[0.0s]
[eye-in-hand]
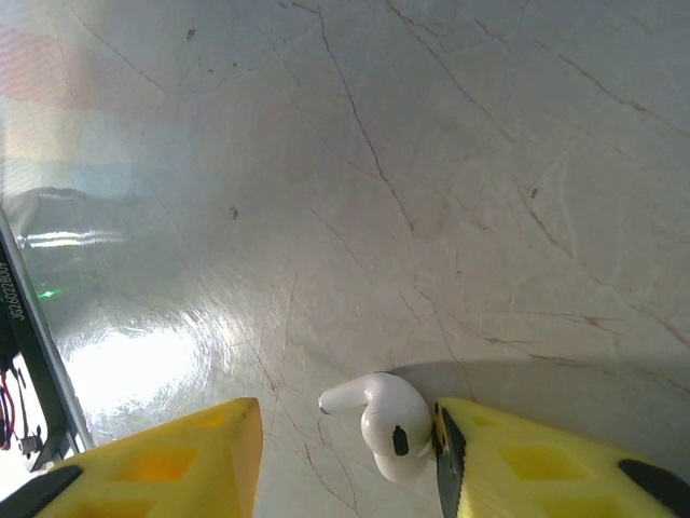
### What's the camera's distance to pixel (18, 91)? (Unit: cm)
24 cm

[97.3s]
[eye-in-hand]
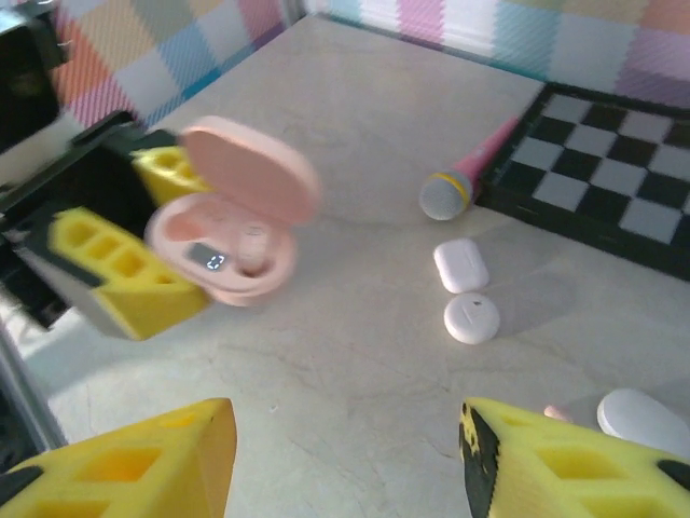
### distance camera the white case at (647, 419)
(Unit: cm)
31 cm

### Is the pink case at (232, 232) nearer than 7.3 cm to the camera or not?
No

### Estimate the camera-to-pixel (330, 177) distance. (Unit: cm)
55 cm

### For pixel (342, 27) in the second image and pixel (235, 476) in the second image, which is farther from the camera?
Pixel (342, 27) in the second image

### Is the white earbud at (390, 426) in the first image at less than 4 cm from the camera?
No

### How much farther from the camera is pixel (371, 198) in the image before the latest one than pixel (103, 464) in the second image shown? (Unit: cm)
3 cm

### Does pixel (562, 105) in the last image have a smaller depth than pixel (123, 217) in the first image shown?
No

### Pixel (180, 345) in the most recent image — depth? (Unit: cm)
45 cm

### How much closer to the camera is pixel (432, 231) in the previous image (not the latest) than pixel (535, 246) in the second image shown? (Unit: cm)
34 cm

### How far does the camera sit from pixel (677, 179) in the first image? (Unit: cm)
6 cm

